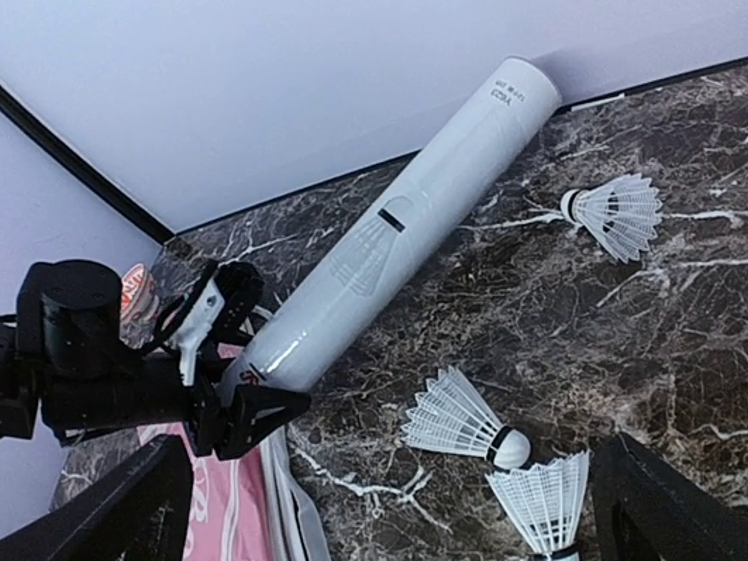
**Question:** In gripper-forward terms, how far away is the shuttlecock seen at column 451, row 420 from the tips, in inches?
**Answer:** ~5.8 in

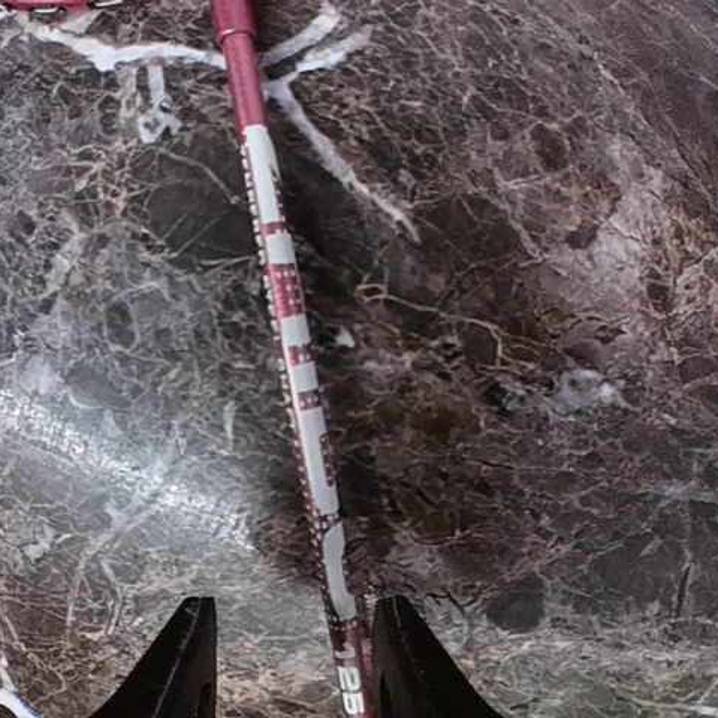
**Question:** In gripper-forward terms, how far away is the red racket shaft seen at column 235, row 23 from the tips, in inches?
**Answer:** ~2.1 in

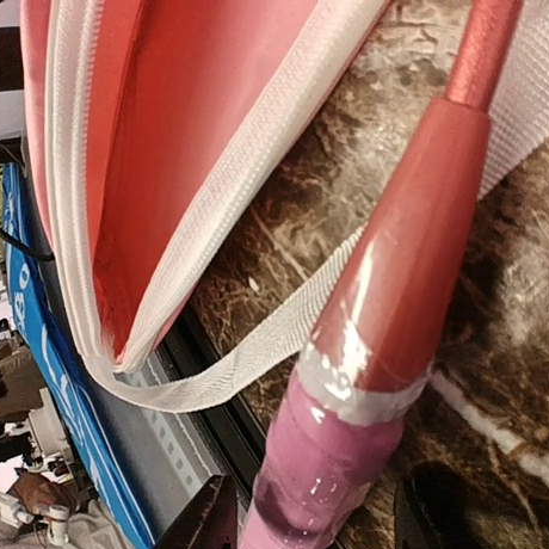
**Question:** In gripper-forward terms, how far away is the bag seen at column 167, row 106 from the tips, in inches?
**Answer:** ~2.5 in

